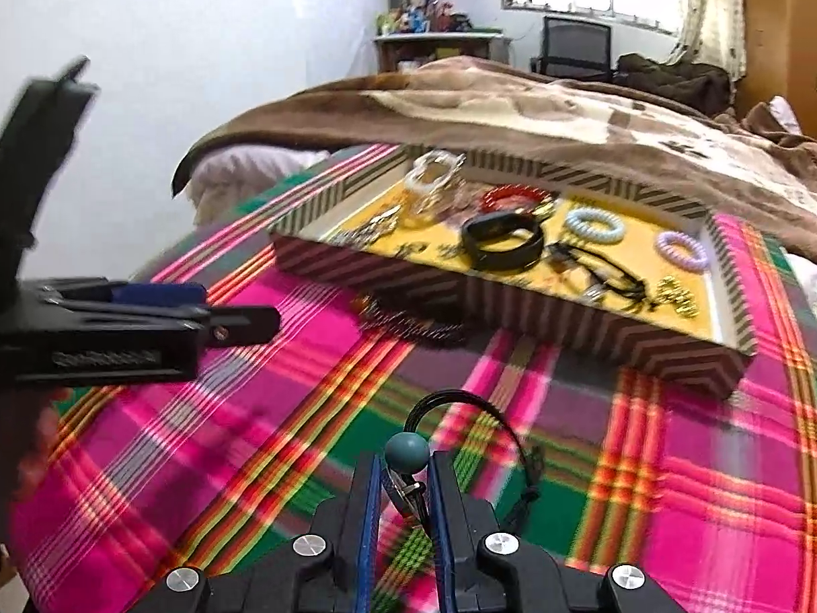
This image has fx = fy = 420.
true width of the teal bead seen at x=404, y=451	1.3 centimeters
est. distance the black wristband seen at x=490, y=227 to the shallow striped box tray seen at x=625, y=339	14.2 centimeters
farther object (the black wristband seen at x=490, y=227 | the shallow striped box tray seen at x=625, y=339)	the black wristband
